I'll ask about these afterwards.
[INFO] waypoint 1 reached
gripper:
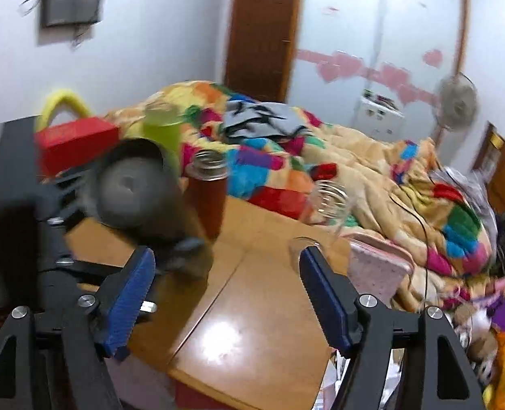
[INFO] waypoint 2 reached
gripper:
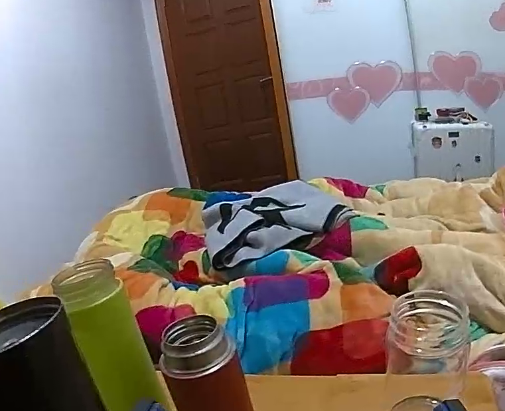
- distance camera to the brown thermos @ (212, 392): 0.27 m
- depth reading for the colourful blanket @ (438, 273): 0.60 m
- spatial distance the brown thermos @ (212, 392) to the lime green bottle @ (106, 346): 0.09 m
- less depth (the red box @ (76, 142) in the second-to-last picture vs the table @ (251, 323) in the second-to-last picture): The table
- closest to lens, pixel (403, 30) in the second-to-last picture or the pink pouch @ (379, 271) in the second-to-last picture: The pink pouch @ (379, 271) in the second-to-last picture
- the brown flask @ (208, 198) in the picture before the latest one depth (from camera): 0.34 m
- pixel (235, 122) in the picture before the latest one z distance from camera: 0.90 m
